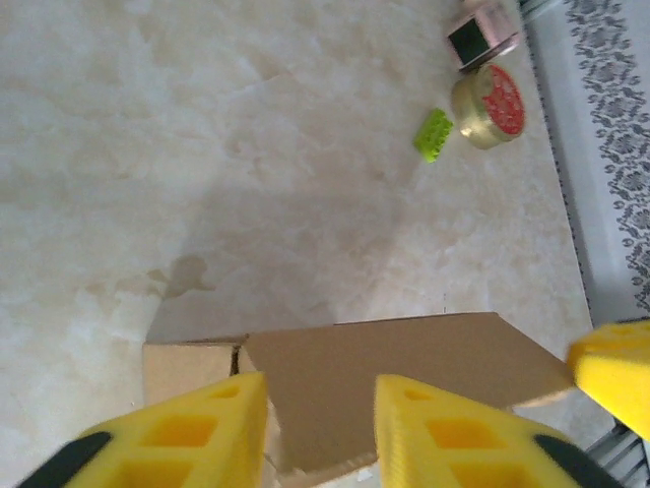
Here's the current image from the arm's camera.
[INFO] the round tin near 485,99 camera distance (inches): 18
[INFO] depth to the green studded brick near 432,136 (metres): 0.44
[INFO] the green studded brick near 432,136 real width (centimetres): 3
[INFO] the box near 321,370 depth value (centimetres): 14
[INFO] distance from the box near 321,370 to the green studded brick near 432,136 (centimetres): 37
